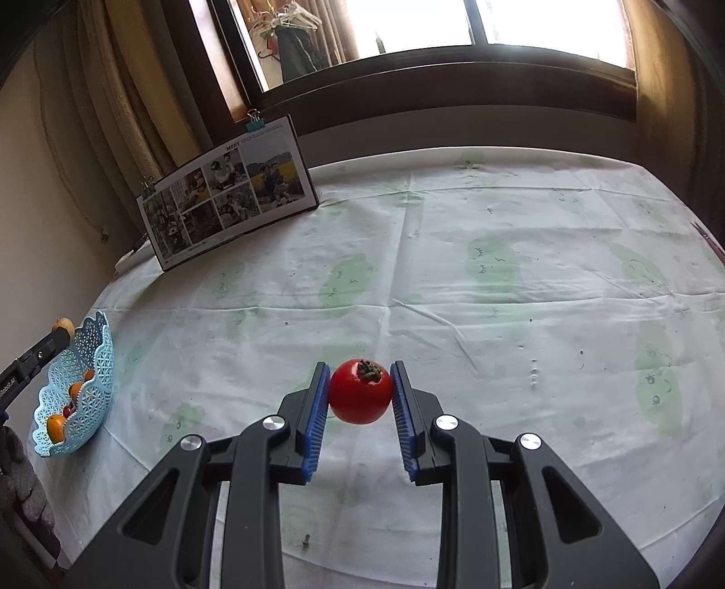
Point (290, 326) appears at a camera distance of 21.7 centimeters.
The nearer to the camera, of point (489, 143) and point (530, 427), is point (530, 427).
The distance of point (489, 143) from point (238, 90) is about 75.0 centimeters.
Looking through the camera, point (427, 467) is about 6.3 centimeters away.
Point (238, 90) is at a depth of 63.1 centimeters.
